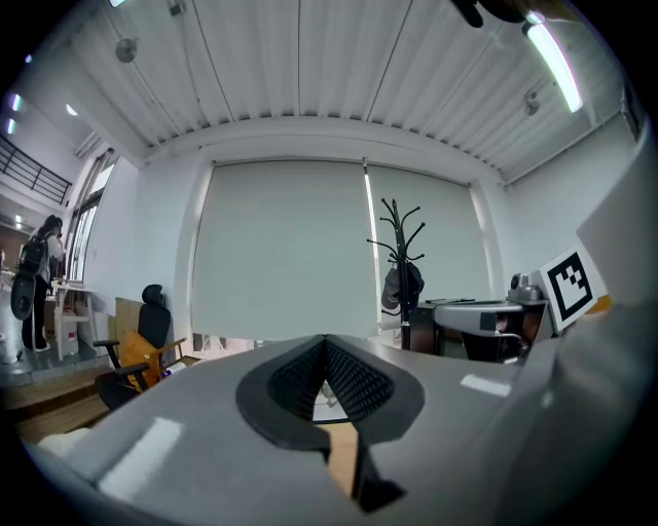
[request] Going by depth from the camera, is pixel (311, 120) the nearer one relative to pixel (407, 168)? Reply YES or NO.
[reply] YES
[request] Camera-to-pixel (346, 184) range? Tell me briefly.
[reply] Somewhere near 1.54 m.
[request] Measure pixel (444, 334) to pixel (435, 287), straight line. Tell me briefly.
[reply] Close to 0.85 m.
[request] How far is it from pixel (325, 245) over to pixel (224, 259)? Tell me briefly.
[reply] Best guess: 0.94 m.
